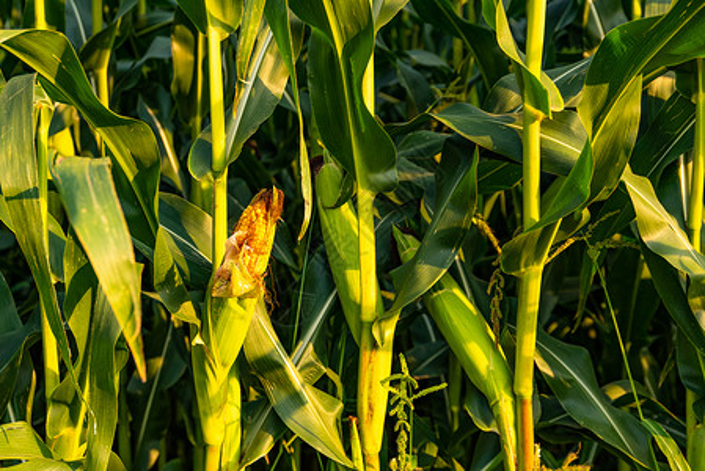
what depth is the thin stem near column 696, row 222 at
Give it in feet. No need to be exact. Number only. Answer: 5
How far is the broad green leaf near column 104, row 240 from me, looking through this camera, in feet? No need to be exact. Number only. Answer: 4
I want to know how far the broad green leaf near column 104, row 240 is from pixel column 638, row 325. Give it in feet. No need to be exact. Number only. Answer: 3
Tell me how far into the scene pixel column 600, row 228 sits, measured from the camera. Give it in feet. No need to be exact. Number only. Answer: 5
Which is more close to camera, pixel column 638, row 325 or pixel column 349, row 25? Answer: pixel column 349, row 25
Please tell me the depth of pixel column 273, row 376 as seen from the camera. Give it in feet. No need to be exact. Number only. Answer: 5
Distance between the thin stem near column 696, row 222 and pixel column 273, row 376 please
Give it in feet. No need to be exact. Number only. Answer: 2
